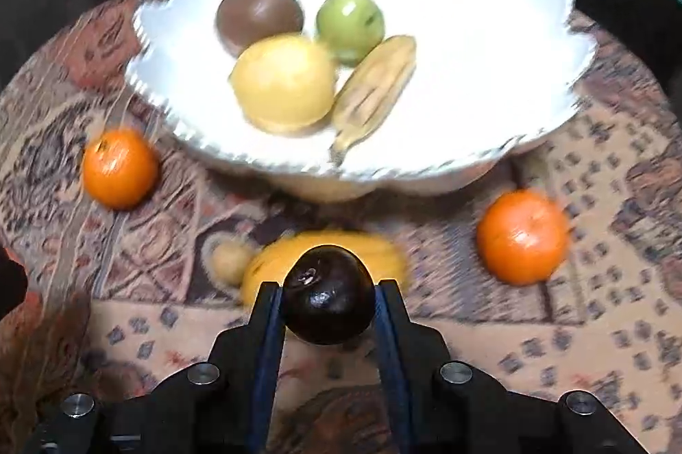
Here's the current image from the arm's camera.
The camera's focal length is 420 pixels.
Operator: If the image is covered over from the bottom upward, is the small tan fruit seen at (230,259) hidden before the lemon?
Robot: Yes
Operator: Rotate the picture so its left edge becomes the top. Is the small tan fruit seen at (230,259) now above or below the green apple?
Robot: Above
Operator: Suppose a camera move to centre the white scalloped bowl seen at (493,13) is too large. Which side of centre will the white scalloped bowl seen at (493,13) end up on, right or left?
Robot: Left
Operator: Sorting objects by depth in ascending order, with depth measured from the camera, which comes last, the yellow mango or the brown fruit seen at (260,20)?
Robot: The brown fruit
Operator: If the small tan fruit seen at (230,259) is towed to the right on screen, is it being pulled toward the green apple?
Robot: Yes
